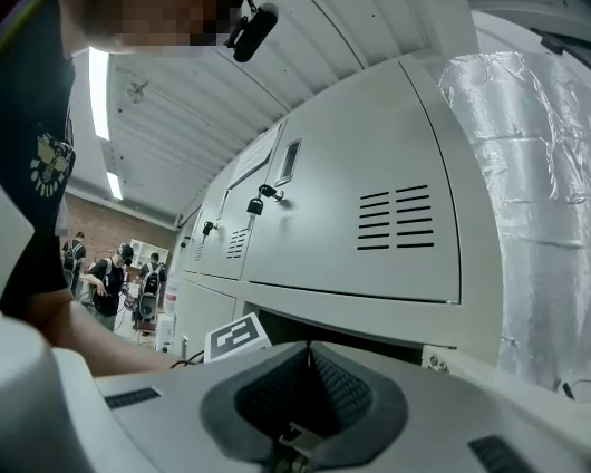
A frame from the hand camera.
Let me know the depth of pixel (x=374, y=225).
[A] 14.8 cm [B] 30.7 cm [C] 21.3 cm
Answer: A
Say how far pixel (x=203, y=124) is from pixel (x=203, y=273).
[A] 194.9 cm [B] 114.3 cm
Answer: A
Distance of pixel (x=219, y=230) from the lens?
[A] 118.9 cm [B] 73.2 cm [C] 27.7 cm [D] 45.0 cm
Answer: D
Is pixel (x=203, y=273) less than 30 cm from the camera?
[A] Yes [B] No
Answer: B
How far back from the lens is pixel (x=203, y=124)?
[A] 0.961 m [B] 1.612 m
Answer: B
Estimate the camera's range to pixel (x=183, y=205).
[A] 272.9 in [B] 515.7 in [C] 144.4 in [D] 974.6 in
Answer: C
